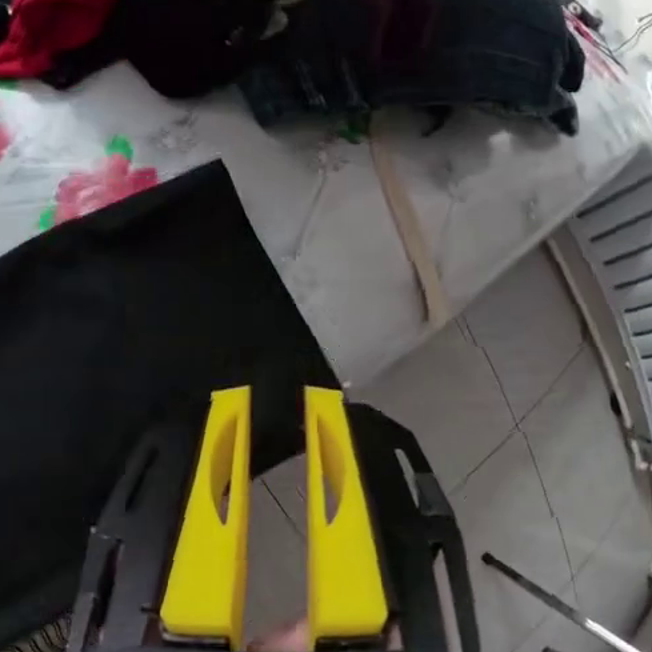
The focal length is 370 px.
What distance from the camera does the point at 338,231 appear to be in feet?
1.010

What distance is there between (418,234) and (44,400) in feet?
1.067

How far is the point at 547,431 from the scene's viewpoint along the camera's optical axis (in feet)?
4.802

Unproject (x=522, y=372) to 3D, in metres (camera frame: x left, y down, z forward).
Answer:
(-0.804, 0.158, 1.438)

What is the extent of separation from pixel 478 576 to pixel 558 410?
78.7 centimetres

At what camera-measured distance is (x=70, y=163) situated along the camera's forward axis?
24.8 centimetres

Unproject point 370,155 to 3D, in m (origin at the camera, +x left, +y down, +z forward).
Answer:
(-0.045, -0.159, 0.339)

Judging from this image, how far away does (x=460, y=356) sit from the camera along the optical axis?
1.322 metres

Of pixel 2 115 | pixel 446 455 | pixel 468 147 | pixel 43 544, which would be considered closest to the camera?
pixel 43 544

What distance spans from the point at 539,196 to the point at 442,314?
0.733 feet

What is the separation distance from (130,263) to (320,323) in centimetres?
14.5

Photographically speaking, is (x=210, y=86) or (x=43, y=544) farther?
(x=210, y=86)

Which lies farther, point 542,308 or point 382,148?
point 542,308

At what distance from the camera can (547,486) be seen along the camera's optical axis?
1.438 meters

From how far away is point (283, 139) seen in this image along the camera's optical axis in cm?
31.3

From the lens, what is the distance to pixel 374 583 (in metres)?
0.059

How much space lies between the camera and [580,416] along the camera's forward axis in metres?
1.548

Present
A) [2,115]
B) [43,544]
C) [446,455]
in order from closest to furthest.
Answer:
[43,544] < [2,115] < [446,455]

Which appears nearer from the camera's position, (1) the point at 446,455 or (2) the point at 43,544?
(2) the point at 43,544

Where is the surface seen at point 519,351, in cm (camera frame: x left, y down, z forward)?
(-78.9, 7.5, 144.7)

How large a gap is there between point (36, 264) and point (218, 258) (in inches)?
5.24

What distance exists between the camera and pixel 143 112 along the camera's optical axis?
279mm

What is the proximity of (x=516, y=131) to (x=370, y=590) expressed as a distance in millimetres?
513
